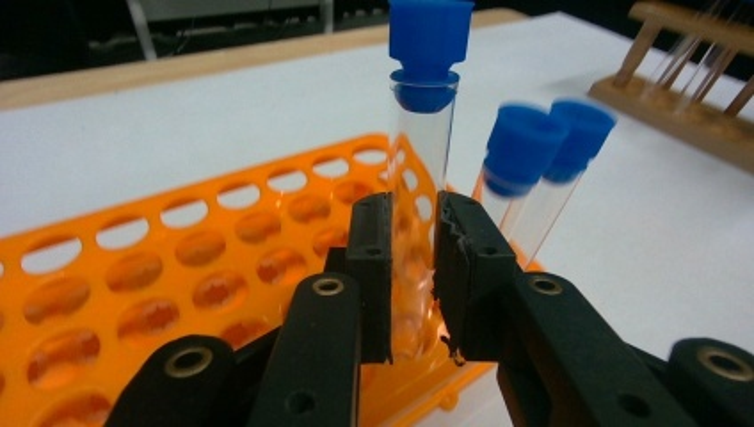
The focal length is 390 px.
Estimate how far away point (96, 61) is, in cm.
161.7
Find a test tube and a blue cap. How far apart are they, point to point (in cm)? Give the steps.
Test tube: at (431, 24), depth ≈ 6.0 cm
Blue cap: at (530, 132), depth ≈ 8.5 cm
Offset in the image plane ≈ 2.8 cm
Depth offset = 8.5 − 6.0 = 2.5 cm
Straight-line distance = √(offset in the image plane² + depth offset²) = √(2.8² + 2.5²) = 3.8 cm
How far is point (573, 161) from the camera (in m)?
0.103
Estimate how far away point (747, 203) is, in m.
0.279
